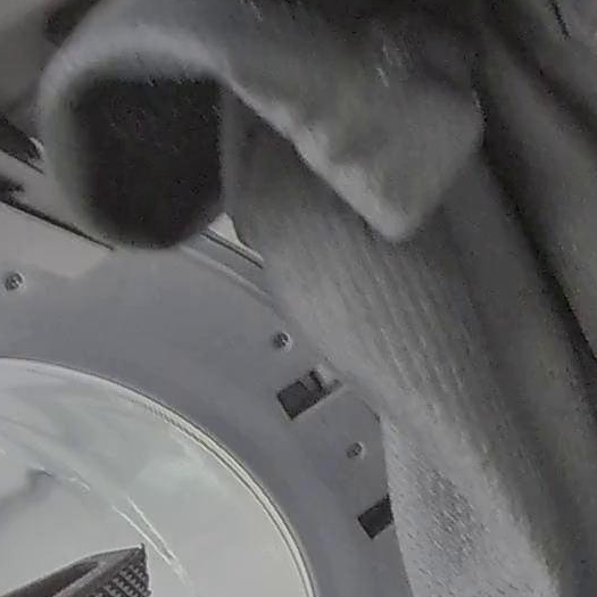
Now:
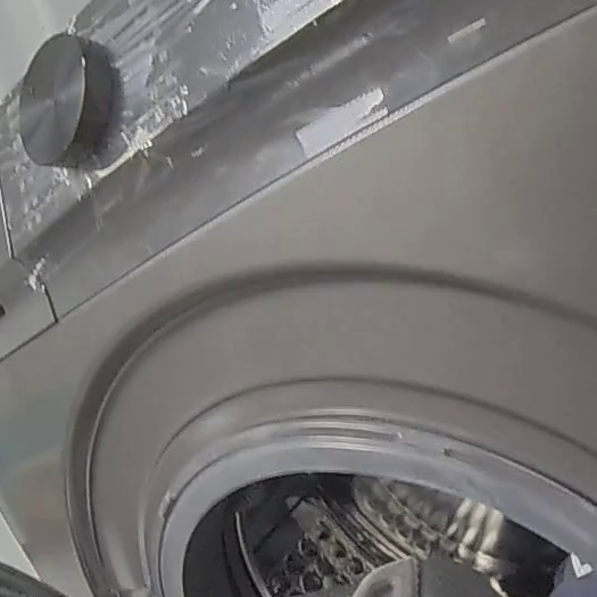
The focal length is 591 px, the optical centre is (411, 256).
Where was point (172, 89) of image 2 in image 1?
out of view
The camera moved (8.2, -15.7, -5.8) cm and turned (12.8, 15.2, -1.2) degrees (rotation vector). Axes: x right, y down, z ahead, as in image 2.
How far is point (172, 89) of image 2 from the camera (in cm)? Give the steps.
In image 1: out of view, so can't triangulate
Depth: about 21.5 cm
